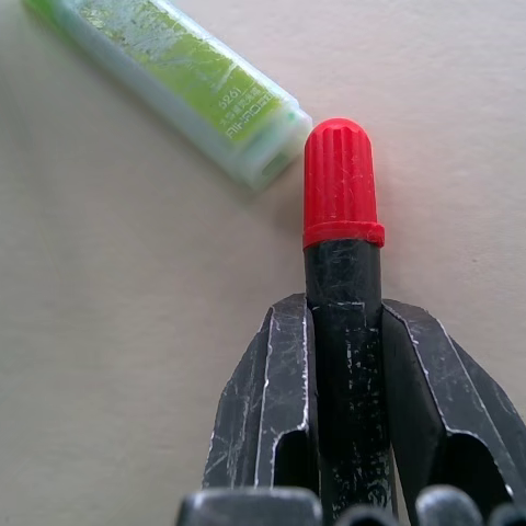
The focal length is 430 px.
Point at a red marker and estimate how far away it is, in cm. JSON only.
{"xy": [343, 185], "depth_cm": 9.3}
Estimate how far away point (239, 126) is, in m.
0.105
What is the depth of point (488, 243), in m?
0.104
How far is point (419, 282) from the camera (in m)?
0.103
